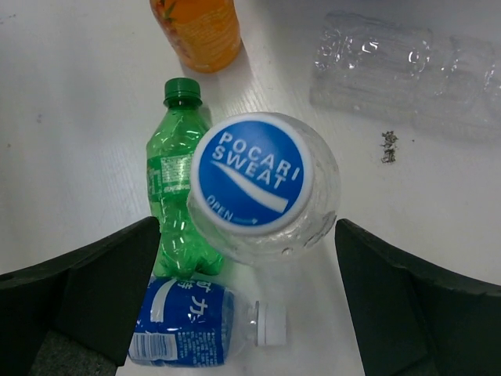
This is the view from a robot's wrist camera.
Which gripper side, left or right, should face away from the green bottle at (185,254) for a sideways push, as the camera sees it?
1: left
2: right
2
Relative to the green bottle at (185,254), is a leftward gripper move in the camera view a move away from or toward it?
1: toward
2: away from
1
